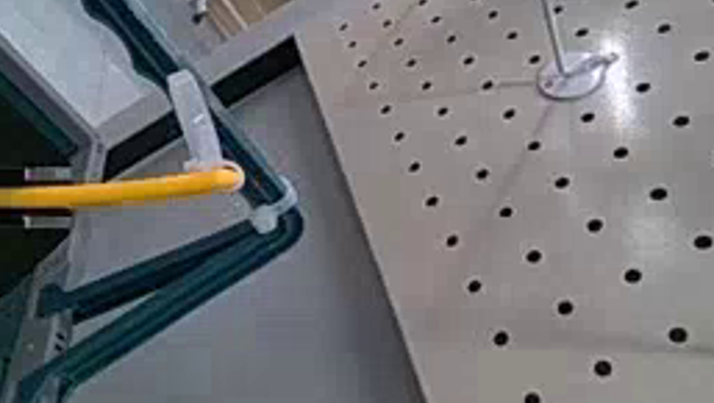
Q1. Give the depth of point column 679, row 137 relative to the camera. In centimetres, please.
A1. About 27.5 centimetres

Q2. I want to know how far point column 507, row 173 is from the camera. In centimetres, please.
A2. About 30.6 centimetres

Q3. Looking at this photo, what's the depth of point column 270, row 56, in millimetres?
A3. About 503 millimetres

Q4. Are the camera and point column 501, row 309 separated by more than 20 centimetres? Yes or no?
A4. Yes

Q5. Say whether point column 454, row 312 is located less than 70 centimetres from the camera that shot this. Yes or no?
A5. Yes

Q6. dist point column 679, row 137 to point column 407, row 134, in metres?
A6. About 0.140 metres

